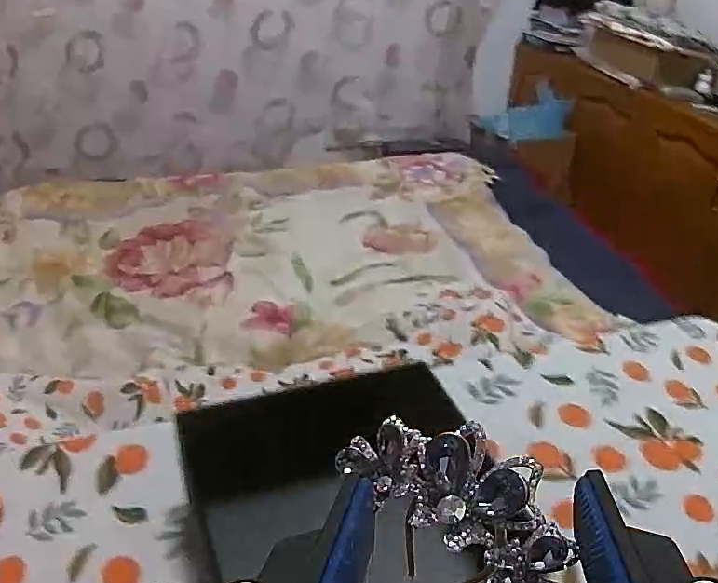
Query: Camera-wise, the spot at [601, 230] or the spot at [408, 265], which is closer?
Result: I'd say the spot at [408, 265].
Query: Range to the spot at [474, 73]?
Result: About 2154 mm.
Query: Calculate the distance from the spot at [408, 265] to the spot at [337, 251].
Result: It's about 138 mm.
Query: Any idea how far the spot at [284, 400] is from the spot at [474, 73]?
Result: Roughly 2155 mm.
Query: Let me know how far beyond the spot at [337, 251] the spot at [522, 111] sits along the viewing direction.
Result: Roughly 725 mm.
